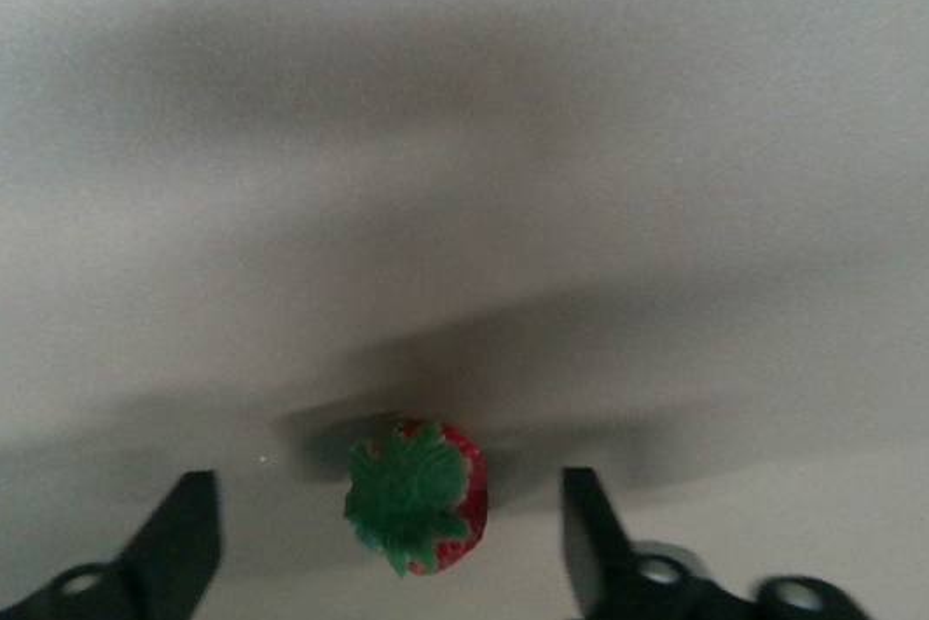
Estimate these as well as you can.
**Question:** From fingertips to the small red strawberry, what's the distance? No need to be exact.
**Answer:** about 2 centimeters

